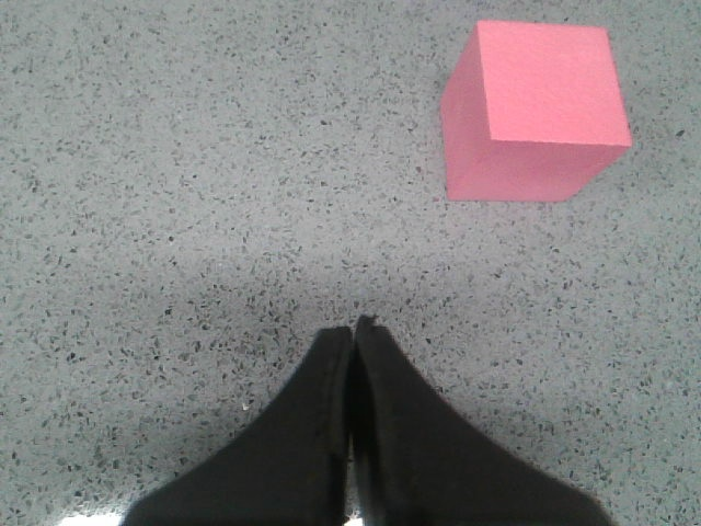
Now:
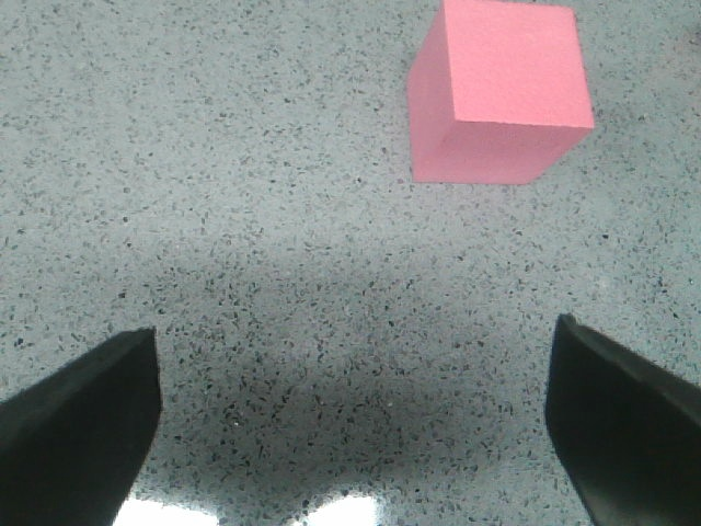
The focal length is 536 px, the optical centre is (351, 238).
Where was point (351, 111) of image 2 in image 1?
[385, 132]
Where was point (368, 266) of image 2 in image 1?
[405, 284]
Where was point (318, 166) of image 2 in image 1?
[354, 185]
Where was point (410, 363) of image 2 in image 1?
[448, 380]
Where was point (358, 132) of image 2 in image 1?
[393, 152]
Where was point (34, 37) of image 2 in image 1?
[85, 67]
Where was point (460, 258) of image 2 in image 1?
[497, 275]
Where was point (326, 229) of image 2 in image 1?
[363, 247]
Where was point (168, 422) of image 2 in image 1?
[212, 436]
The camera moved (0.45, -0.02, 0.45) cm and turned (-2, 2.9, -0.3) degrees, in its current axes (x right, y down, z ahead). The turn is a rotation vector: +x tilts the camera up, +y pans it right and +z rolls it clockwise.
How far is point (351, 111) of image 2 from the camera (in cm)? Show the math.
In image 1: (385, 132)
Lens distortion: small
Without the rotation = (385, 132) rotated by (2, -2.9, 0.3) degrees = (359, 113)
Disparity in x = 359 - 351 = 8 px, too small to triangulate
Depth by eye ≈ 26.7 cm
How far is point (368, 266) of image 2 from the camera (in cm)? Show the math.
In image 1: (405, 284)
Lens distortion: small
Without the rotation = (405, 284) rotated by (2, -2.9, 0.3) degrees = (377, 265)
Disparity in x = 377 - 368 = 9 px, too small to triangulate
Depth by eye ≈ 24.3 cm
